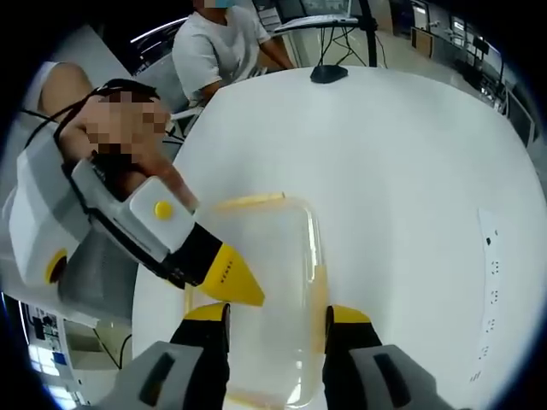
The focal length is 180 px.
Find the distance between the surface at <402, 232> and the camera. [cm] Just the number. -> 17.0
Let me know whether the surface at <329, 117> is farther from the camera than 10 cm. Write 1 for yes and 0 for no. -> 1
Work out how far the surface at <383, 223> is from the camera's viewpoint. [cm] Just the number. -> 18.2
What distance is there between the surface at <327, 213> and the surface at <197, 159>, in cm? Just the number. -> 27.0
